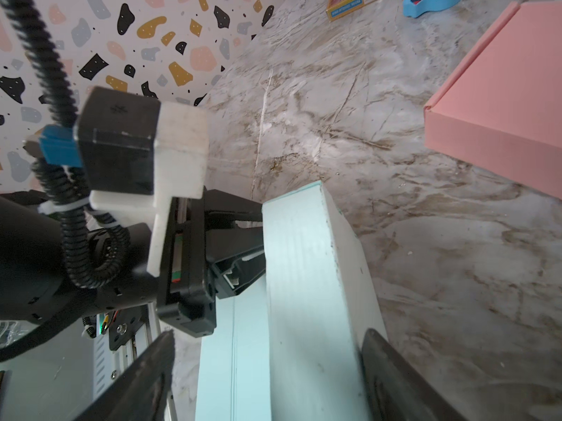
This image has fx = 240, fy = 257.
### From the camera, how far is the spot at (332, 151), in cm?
27.5cm

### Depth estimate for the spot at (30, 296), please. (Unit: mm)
118mm

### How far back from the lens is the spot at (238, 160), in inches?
14.2in

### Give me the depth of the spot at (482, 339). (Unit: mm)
155mm

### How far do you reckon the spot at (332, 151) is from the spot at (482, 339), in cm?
19.5cm

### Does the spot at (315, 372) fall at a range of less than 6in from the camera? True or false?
true

